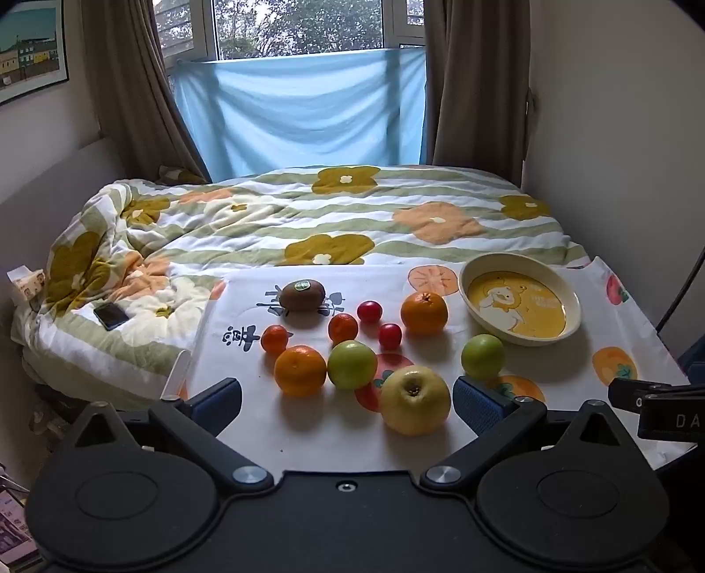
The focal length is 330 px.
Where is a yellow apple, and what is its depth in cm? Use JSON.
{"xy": [414, 396], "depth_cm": 29.8}
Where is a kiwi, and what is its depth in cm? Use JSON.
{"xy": [299, 295], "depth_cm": 45.4}
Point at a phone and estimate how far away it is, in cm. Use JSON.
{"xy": [109, 313], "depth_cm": 77.4}
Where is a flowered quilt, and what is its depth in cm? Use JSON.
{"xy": [148, 247], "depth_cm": 100.3}
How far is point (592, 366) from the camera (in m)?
0.361
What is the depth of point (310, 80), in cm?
137.0
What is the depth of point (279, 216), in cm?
112.5
